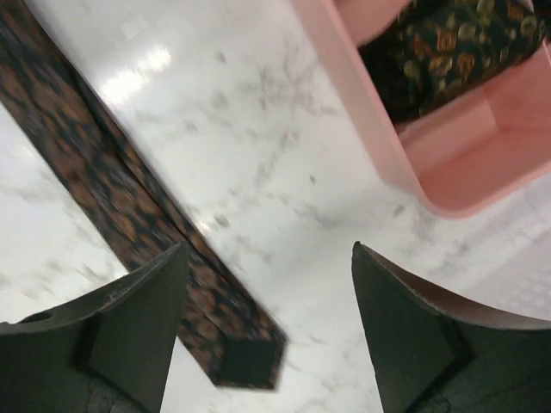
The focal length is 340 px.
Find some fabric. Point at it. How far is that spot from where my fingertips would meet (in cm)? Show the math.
Where the fingertips would meet: at (269, 254), depth ~ 14.9 cm
Fabric: at (228, 333), depth ~ 29.4 cm
Ahead = object depth - fingertip depth = 29.4 - 14.9 = 14.5 cm
Right of the fingertips ~ -3.8 cm
Down from the fingertips ~ 9.0 cm
Total distance = sqrt(ahead**2 + right**2 + down**2) = sqrt(14.5**2 + (-3.8)**2 + 9.0**2) = 17.5 cm
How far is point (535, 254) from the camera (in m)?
0.309
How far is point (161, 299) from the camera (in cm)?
11.3
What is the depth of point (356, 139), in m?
0.272
